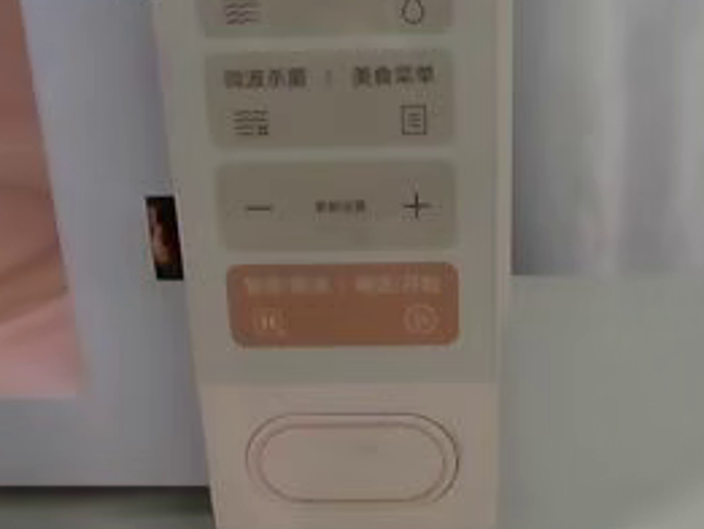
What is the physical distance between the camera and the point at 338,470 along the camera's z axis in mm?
294

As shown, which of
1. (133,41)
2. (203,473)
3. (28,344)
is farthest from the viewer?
(28,344)

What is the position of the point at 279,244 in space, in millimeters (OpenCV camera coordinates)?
(-18, -5, 270)

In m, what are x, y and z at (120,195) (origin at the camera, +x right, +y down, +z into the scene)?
(-0.057, -0.017, 0.270)

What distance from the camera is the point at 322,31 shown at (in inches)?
9.84

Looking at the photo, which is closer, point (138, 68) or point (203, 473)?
point (138, 68)

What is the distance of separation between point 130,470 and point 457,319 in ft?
0.37

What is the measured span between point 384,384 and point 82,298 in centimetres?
8.2

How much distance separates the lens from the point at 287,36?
0.823 ft

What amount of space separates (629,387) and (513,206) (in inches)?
7.90

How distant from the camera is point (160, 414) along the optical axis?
0.962ft

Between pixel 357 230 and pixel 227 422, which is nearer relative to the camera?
pixel 357 230

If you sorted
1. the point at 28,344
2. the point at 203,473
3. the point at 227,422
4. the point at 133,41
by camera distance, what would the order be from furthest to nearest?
the point at 28,344 → the point at 203,473 → the point at 227,422 → the point at 133,41

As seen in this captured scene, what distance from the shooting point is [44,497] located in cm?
35.3

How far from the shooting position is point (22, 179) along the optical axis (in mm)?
520

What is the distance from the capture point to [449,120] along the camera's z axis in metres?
0.26

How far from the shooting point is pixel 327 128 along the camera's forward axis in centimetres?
25.8

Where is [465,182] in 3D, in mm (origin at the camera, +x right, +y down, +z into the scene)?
(28, -20, 260)

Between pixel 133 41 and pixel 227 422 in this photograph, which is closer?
pixel 133 41

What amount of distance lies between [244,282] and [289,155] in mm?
36

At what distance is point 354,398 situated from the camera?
0.933 ft

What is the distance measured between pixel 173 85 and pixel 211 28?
0.02 m

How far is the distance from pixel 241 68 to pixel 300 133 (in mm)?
20
